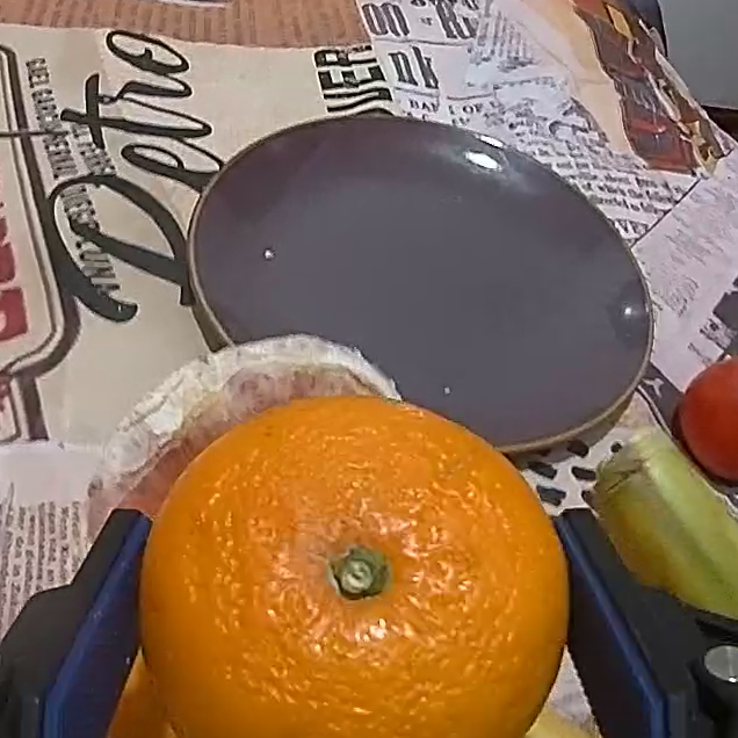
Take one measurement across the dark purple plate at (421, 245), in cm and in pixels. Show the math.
Actual size ≈ 19.6 cm
Edge pixels: (208, 188), (647, 350)
Size in the image = sqrt((647 - 208)^2 + (350 - 188)^2) = 468 px
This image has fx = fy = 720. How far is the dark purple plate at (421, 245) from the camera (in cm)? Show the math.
Distance from the camera = focal length * actual size / size in the image = 720 * 19.6 / 468 = 30.2 cm
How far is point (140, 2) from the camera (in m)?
0.463
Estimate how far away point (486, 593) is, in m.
0.088
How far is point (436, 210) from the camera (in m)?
0.330
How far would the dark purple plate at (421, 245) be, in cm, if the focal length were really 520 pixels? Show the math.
Distance from the camera = focal length * actual size / size in the image = 520 * 19.6 / 468 = 21.8 cm
